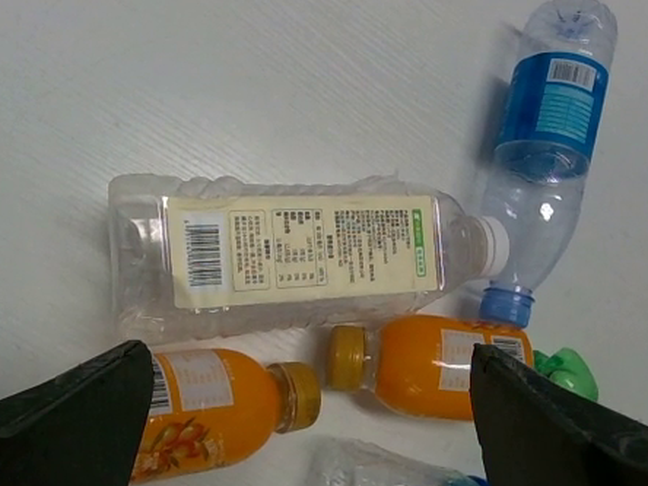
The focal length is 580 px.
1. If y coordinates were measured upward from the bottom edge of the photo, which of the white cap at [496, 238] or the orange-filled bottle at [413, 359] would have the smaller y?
the orange-filled bottle
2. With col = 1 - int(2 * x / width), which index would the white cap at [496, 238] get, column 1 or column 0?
column 0
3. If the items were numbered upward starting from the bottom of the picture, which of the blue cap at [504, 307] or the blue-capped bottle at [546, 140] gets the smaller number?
the blue cap
